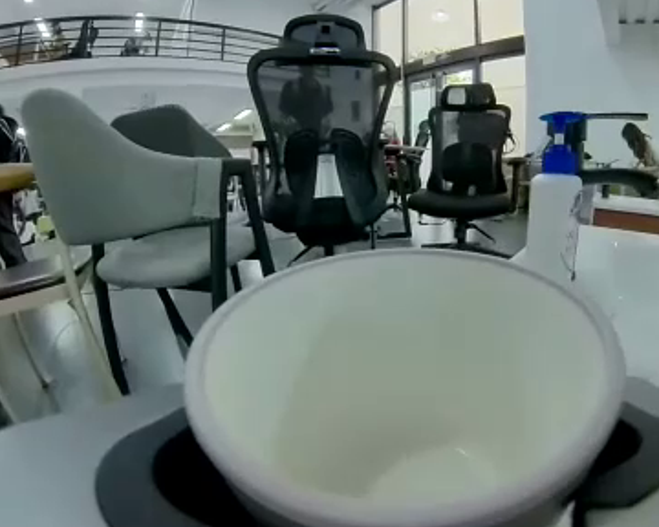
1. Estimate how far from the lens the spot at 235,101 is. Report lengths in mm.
4875 millimetres
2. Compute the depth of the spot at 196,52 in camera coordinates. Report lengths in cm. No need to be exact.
429 centimetres
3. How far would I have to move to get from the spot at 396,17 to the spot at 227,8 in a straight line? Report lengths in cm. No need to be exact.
332 centimetres
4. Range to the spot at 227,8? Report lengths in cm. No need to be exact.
417 centimetres
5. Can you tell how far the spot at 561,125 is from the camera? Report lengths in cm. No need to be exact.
16 centimetres
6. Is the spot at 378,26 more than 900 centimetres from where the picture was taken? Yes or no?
No
